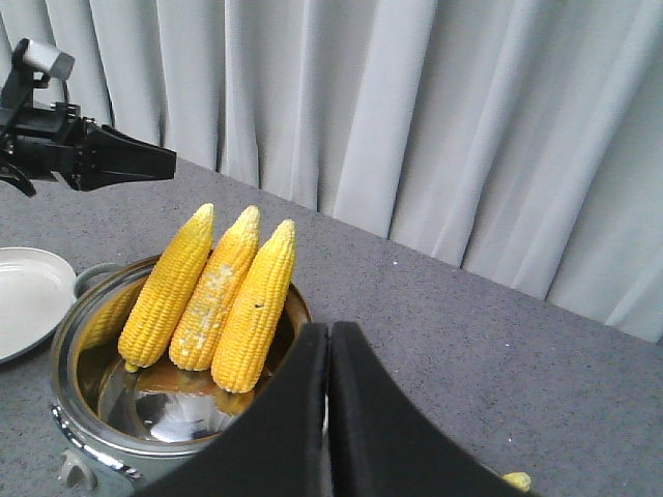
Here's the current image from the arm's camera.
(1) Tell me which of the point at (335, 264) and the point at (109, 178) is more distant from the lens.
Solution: The point at (335, 264).
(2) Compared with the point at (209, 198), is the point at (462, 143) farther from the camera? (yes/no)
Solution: No.
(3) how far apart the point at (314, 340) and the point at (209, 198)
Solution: About 791 mm.
